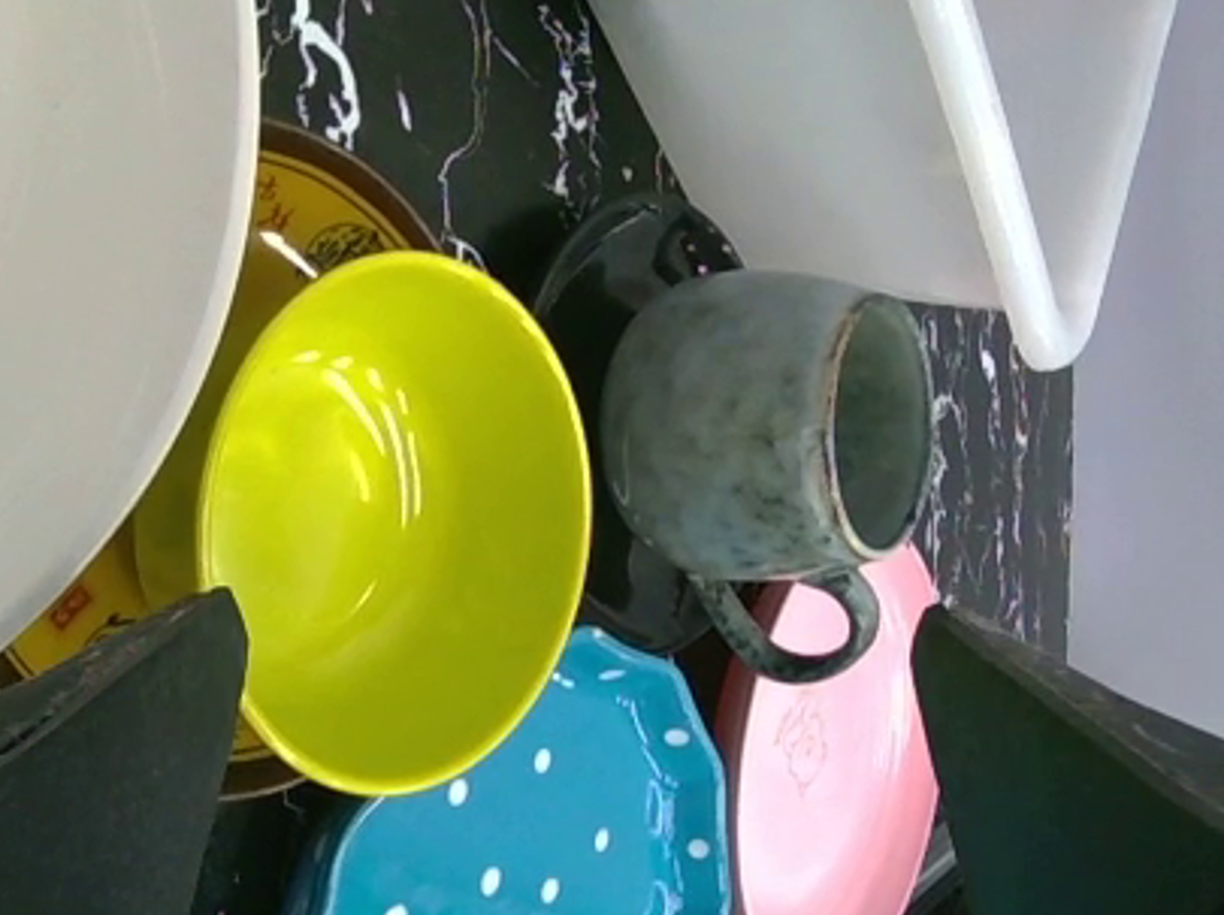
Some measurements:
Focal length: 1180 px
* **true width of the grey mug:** 10.4 cm
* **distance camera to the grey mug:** 32.0 cm
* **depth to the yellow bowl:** 29.3 cm
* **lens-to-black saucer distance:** 37.1 cm
